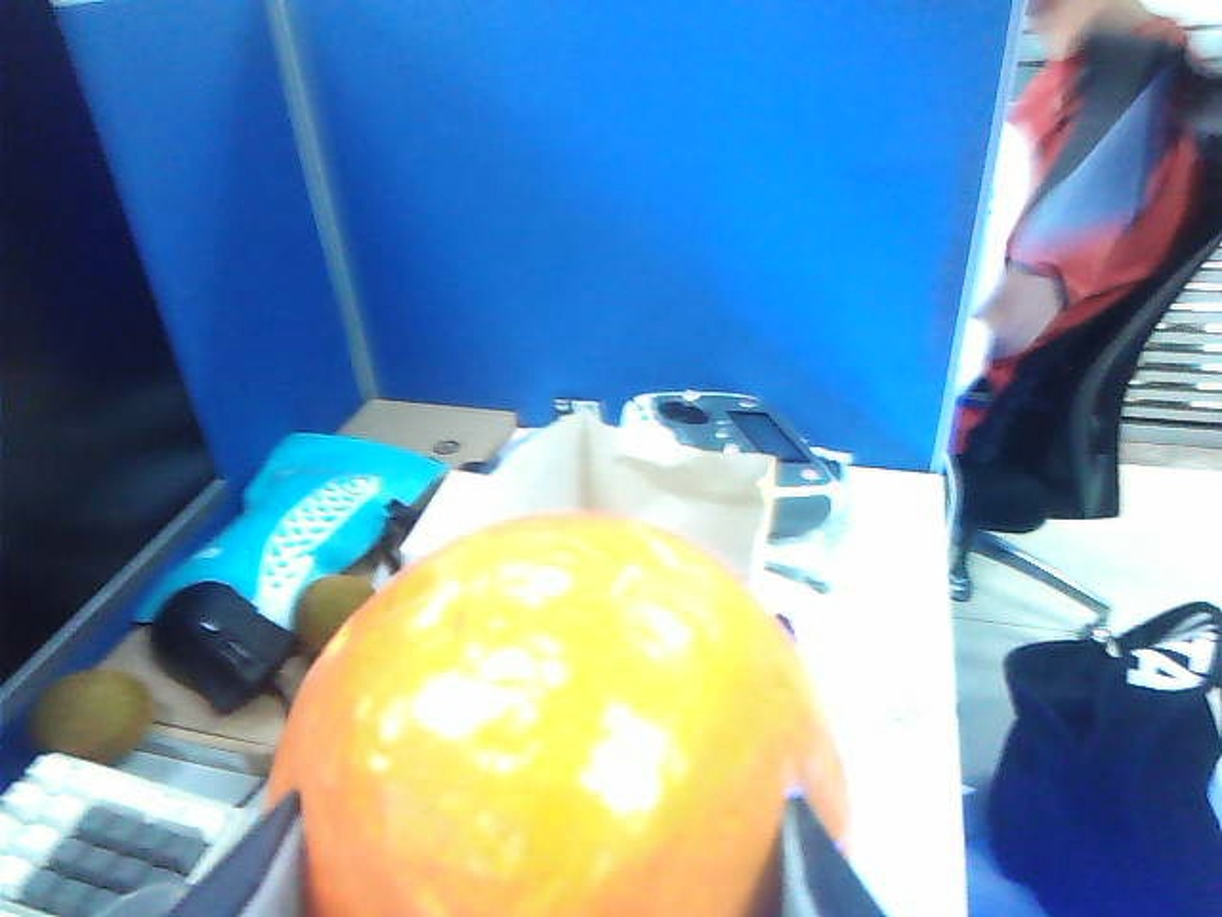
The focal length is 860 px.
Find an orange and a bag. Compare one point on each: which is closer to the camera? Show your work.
Orange: pixel (562, 721), depth ≈ 8.5 cm
Bag: pixel (1100, 812), depth ≈ 107.5 cm
Comparison: 8.5 < 107.5
Answer: orange
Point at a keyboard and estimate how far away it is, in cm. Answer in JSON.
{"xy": [90, 831], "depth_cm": 50.0}
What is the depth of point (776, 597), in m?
0.684
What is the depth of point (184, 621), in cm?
60.9
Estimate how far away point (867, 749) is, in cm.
56.7
